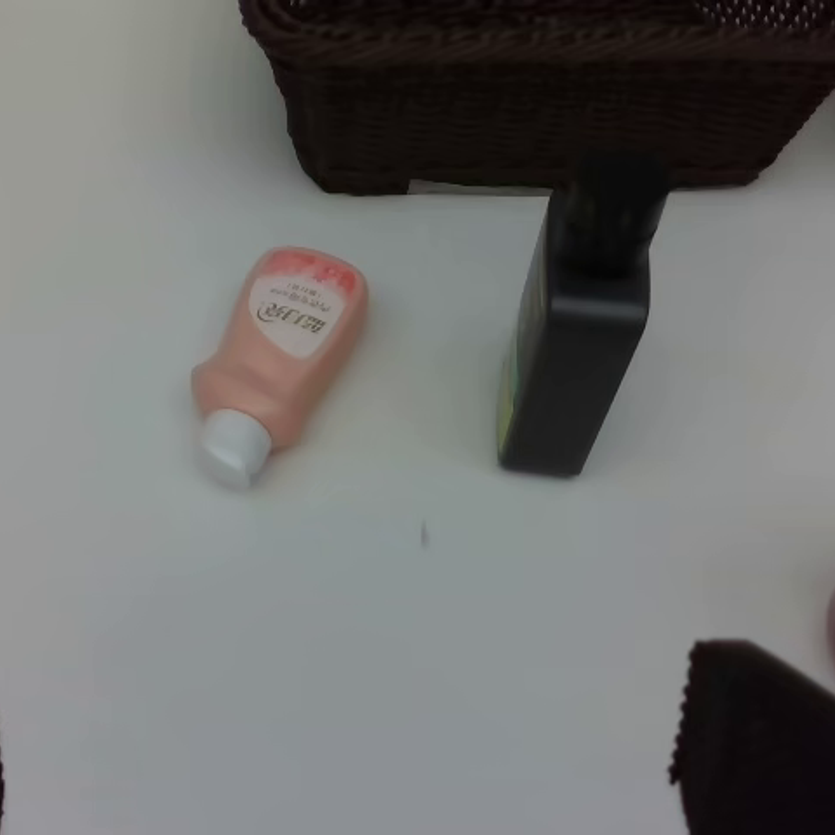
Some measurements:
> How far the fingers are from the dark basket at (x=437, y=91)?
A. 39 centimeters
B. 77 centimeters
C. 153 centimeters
A.
